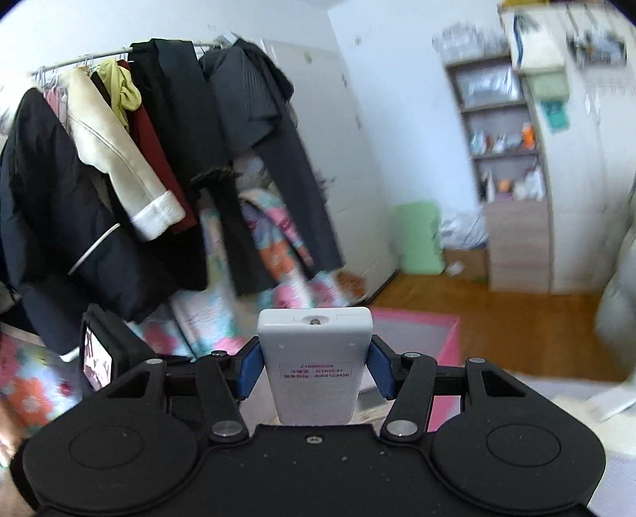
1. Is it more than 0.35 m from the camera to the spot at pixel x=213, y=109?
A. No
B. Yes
B. Yes
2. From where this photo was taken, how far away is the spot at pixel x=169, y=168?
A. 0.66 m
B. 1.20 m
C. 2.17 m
A. 0.66 m
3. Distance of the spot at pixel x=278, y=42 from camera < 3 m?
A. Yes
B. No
A. Yes
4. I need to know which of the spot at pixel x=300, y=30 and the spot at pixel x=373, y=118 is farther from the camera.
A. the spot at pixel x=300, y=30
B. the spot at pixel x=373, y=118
B. the spot at pixel x=373, y=118
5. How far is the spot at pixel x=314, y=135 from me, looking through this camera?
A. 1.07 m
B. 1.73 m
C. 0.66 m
B. 1.73 m
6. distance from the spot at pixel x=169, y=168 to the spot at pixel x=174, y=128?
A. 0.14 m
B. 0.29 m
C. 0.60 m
A. 0.14 m
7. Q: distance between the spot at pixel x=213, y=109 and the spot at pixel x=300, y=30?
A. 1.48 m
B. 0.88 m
A. 1.48 m
